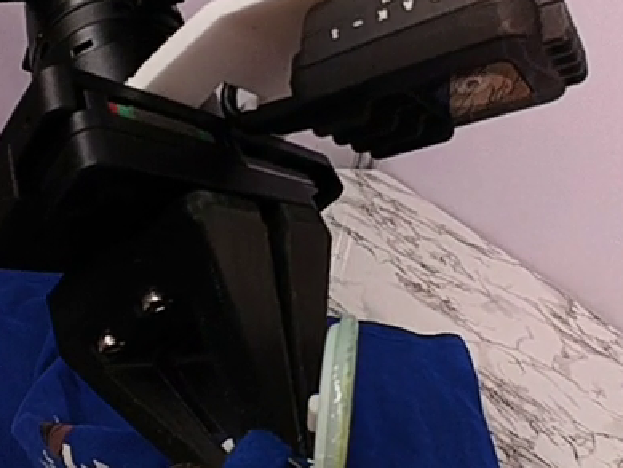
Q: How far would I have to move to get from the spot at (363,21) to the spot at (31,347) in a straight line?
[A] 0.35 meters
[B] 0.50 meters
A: A
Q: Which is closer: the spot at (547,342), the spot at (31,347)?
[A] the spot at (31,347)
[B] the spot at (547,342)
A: A
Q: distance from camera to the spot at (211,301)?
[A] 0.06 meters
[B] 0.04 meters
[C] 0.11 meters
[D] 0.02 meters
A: C
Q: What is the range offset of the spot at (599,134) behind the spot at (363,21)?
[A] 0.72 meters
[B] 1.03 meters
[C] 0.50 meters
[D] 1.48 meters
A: C
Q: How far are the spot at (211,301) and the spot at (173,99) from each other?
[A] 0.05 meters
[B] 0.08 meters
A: A
